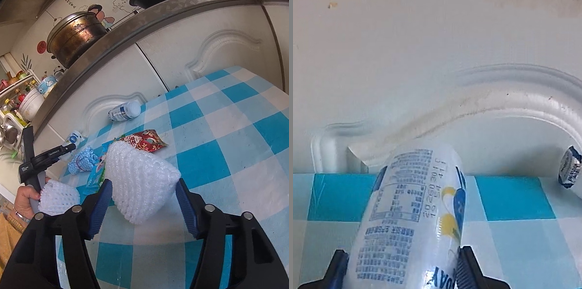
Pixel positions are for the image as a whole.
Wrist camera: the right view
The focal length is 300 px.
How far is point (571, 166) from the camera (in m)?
0.195
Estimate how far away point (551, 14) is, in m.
0.140
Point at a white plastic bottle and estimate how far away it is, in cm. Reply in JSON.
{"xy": [403, 232], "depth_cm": 10.4}
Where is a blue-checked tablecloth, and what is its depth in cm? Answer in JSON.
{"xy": [579, 262], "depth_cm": 16.9}
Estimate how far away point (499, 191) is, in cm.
20.8
